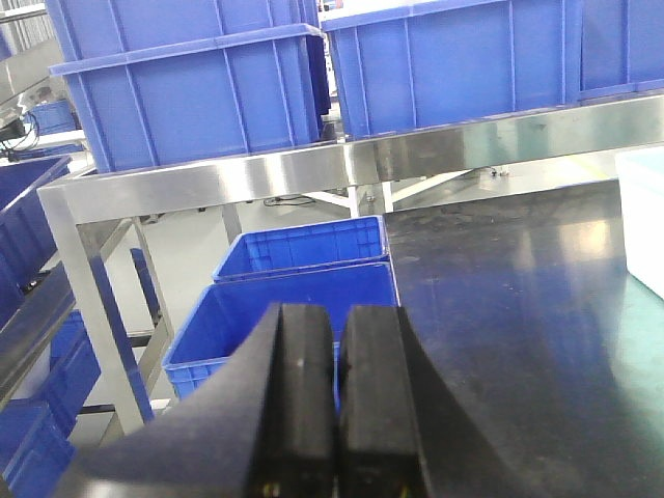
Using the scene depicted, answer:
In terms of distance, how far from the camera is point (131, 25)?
0.67 meters

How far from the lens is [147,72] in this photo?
68.9 centimetres

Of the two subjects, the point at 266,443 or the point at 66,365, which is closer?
the point at 266,443

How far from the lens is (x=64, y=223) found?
712 mm

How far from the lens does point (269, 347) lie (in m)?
0.10

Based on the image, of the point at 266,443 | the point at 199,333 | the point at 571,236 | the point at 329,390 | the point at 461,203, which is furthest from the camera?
the point at 199,333

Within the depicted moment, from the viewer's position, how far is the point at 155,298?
1.51 meters

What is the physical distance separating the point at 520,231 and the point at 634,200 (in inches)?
6.72

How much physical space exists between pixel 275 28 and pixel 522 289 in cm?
43.3

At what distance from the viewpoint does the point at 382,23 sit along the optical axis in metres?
0.67

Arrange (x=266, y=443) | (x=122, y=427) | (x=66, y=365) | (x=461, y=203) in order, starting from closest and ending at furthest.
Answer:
1. (x=266, y=443)
2. (x=461, y=203)
3. (x=122, y=427)
4. (x=66, y=365)

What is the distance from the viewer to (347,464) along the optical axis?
0.08 m

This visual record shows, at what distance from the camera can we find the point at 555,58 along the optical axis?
677 millimetres

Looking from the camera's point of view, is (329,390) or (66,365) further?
(66,365)

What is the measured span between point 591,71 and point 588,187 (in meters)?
0.22

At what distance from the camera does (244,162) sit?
0.68 metres

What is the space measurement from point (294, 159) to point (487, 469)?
2.029 feet

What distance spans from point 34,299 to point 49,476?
0.38 meters

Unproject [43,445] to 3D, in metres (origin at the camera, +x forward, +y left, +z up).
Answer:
(1.100, 0.595, -0.472)

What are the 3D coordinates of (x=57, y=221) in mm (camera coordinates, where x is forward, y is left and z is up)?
(711, 364, 5)

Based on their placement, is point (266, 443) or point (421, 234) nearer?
point (266, 443)

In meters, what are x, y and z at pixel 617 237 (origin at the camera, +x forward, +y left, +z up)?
(0.515, -0.295, -0.012)

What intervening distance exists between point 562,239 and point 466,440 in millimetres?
509
